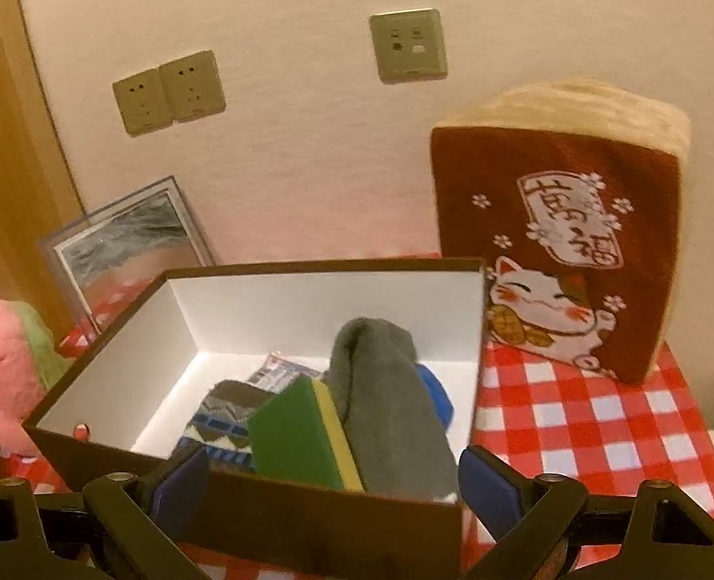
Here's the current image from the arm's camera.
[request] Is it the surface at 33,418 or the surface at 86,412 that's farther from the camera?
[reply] surface at 86,412
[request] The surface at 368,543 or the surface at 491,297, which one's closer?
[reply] surface at 368,543
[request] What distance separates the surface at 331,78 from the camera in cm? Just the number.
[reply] 58.1
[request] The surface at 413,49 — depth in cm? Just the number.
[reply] 54.4
